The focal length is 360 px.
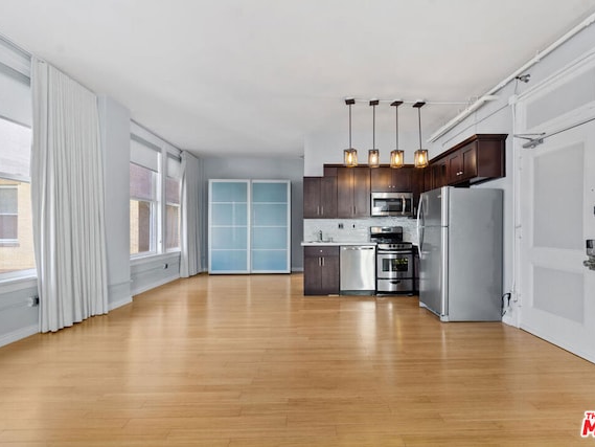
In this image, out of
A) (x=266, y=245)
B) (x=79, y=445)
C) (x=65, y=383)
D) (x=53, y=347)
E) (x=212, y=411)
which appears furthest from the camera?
(x=266, y=245)

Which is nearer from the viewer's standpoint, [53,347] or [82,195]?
[53,347]

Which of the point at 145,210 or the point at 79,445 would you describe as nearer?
the point at 79,445

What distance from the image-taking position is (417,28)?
3.16 metres

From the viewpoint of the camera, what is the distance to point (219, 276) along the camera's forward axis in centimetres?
839

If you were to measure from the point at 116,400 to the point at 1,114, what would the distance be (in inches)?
121

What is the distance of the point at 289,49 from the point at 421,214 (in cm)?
293

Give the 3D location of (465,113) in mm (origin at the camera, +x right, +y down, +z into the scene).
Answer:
(2165, -1411, 4616)

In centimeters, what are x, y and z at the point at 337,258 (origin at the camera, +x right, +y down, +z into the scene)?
(67, 58, 604)

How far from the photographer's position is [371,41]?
3.36m

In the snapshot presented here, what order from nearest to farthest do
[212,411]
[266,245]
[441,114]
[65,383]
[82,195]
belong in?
1. [212,411]
2. [65,383]
3. [82,195]
4. [441,114]
5. [266,245]

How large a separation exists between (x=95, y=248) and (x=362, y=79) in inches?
154

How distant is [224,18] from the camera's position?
298cm

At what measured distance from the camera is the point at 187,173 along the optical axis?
8.31 meters

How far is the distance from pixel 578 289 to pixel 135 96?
5.47m

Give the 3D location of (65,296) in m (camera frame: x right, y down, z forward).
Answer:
(-2.62, 0.83, 4.06)

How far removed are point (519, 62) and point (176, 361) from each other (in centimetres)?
449

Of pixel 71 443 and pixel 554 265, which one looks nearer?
pixel 71 443

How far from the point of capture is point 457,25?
3.11 metres

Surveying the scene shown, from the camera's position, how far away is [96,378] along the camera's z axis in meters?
2.70

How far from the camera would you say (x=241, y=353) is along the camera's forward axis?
10.6ft

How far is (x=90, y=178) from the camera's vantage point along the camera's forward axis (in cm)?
454

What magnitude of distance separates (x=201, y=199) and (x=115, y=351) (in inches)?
243
